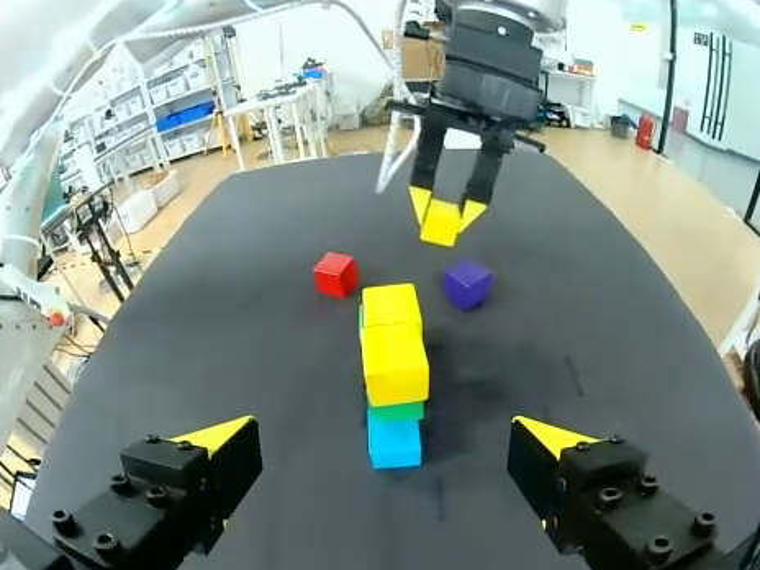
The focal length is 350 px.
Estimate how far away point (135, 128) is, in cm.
319.1
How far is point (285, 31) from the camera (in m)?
2.967
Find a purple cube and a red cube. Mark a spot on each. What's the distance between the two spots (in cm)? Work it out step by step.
Purple cube: pixel (469, 280), depth ≈ 29.6 cm
Red cube: pixel (338, 279), depth ≈ 31.5 cm
Difference in the image plane ≈ 11.6 cm
Depth difference = 31.5 - 29.6 = 1.9 cm
Total distance = sqrt(difference in the image plane^2 + depth difference^2) = sqrt(11.6^2 + 1.9^2) = 11.8 cm
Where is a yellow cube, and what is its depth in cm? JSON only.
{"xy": [395, 362], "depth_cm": 16.1}
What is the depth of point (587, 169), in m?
2.534
